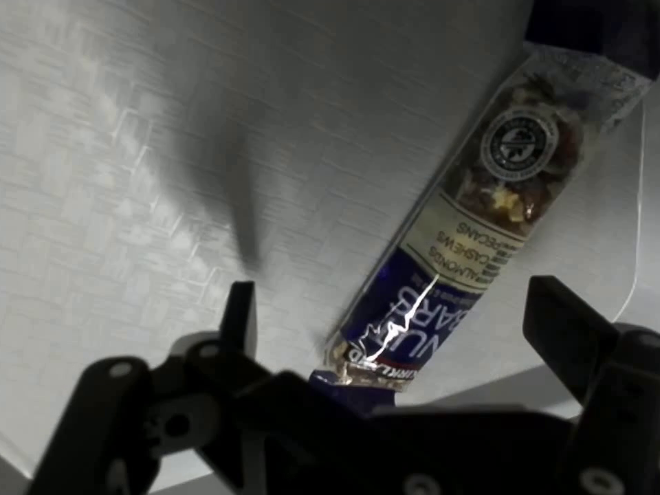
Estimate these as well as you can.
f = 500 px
What's the length of the vector from the point at (505, 203) to the long nut bar near (460, 240)? around 0.017 meters
What's the length of the vector from the point at (636, 247) to the point at (480, 271)? around 0.075 meters
What's the length of the vector from the point at (313, 280) to the point at (566, 247)? around 0.094 meters
What's the length of the vector from the point at (204, 131) to the point at (504, 198)? around 0.090 meters
Distance of the long nut bar near (460, 240) from camera < 0.37 meters? yes
What depth would a depth sensor at the camera report for the point at (480, 271)? around 0.162 meters
What's the range from the camera to the point at (313, 280)? around 0.177 meters
